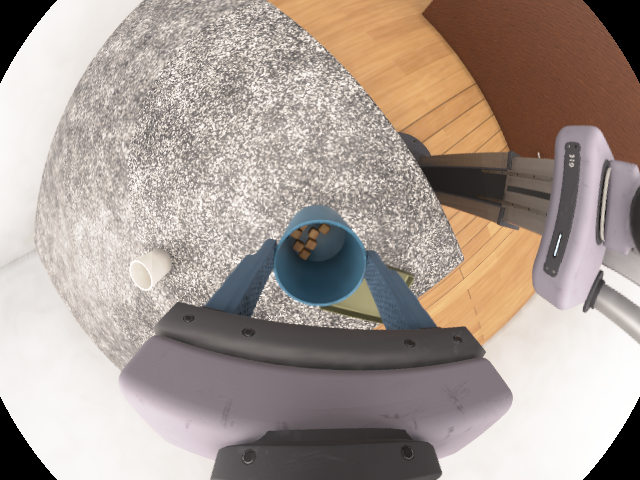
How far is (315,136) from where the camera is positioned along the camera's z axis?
0.370m

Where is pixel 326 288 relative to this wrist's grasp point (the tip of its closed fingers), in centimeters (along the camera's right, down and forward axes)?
(0.6, 3.8, 2.7)

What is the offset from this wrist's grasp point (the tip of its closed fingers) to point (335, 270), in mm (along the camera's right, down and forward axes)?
(18, 22, 56)

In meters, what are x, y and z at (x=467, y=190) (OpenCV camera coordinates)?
(0.506, -0.170, 0.602)

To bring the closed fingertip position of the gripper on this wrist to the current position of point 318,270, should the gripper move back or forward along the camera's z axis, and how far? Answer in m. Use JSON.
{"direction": "forward", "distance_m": 0.069}

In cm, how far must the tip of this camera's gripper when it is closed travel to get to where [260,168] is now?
26.0

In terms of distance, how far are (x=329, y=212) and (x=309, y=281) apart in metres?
0.083

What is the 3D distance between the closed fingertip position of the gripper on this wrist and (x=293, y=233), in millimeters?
81

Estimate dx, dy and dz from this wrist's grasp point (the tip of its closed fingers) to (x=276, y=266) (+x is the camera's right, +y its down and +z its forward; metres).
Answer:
(-0.042, 0.009, -0.010)

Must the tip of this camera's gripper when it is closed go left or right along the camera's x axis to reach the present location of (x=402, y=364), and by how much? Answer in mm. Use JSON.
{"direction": "right", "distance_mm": 26}

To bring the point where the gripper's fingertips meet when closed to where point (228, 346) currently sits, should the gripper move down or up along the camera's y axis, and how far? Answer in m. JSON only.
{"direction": "down", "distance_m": 0.018}

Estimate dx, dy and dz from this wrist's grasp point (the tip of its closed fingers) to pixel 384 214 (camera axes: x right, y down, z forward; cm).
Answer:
(13.0, -6.8, 21.3)

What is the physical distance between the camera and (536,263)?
0.195 m

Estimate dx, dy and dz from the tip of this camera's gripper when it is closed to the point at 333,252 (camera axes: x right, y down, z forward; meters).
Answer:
(0.018, 0.002, 0.092)

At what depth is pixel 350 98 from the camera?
1.141ft

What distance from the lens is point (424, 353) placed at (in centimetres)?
6.3

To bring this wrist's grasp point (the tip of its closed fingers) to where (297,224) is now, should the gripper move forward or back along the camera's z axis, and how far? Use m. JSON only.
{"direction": "back", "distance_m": 0.021}

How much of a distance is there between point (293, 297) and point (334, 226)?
122 millimetres

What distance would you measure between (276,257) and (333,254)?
12.3 cm

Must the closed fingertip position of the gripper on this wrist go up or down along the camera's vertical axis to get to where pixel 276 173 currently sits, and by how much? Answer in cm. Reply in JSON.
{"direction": "up", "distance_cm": 14.2}
